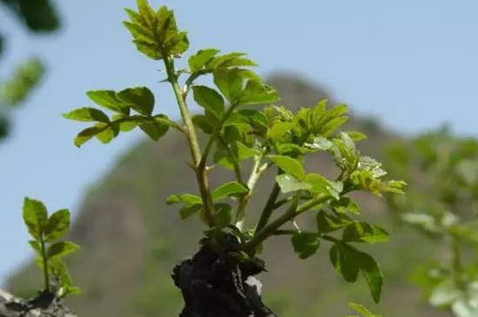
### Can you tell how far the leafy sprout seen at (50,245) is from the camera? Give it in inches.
29.1 in

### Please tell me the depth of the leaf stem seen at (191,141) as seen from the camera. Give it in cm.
66.8 cm

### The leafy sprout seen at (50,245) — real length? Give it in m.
0.052 m

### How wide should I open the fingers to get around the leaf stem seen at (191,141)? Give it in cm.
0.5 cm

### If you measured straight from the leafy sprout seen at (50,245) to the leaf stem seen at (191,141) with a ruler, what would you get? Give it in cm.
11.9 cm

